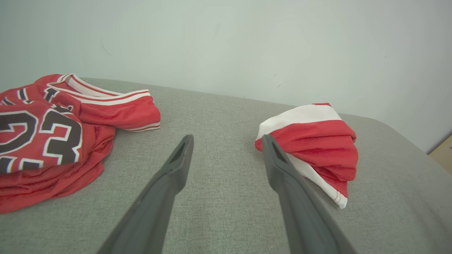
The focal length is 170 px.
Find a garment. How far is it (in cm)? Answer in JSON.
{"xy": [310, 141], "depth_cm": 24.3}
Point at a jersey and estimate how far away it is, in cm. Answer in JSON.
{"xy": [53, 134], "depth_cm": 15.7}
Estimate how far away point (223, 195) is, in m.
0.208
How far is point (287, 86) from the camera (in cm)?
64.5
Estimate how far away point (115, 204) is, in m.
0.175
